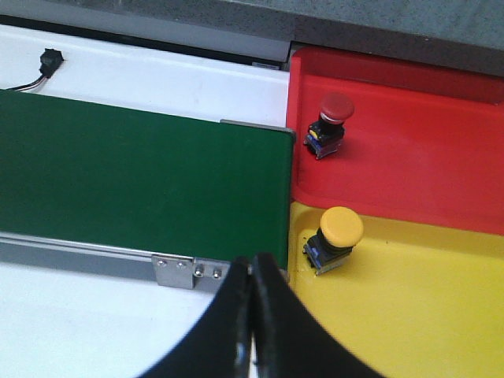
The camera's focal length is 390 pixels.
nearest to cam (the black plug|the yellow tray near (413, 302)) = The yellow tray.
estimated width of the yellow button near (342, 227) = 3.6cm.
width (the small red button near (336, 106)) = 3.4cm.
